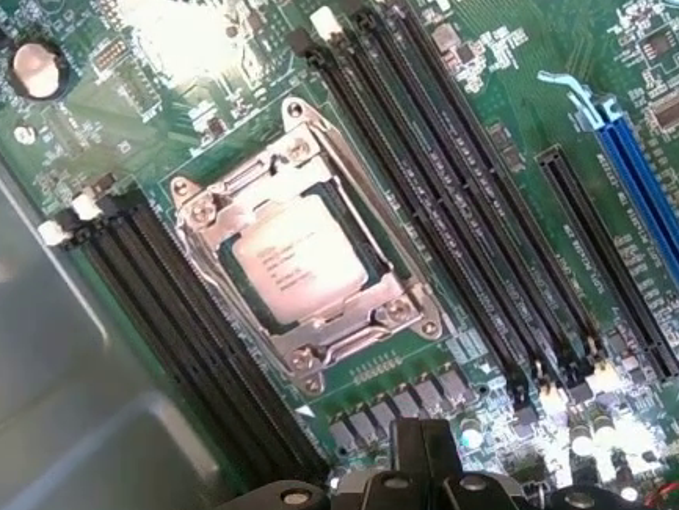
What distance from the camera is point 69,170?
252 millimetres

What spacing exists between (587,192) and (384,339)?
9.1cm

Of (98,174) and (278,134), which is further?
(98,174)

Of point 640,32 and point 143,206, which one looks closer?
point 640,32

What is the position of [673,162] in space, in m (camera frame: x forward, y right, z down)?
(0.195, 0.108, -0.030)

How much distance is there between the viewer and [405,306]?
22.4cm

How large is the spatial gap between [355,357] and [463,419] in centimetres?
4.9

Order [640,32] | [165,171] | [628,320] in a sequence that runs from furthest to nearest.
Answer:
1. [165,171]
2. [628,320]
3. [640,32]

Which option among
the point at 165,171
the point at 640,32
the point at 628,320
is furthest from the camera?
the point at 165,171

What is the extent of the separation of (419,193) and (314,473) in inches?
5.06

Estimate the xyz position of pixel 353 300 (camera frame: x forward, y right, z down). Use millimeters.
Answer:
(229, 5, 17)

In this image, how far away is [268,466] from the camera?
0.267m

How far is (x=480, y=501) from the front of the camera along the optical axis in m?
0.103

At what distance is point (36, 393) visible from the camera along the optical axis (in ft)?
0.732

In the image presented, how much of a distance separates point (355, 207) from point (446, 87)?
5.2 centimetres

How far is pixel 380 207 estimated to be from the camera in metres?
0.222

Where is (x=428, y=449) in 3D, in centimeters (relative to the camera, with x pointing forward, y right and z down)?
(13.2, 1.9, 4.2)

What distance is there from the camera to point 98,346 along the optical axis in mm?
256

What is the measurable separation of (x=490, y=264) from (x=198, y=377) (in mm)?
130

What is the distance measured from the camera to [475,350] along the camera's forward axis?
23.0 cm

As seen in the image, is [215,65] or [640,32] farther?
[215,65]

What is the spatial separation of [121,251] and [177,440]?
0.283 ft

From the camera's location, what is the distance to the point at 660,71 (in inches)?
7.40
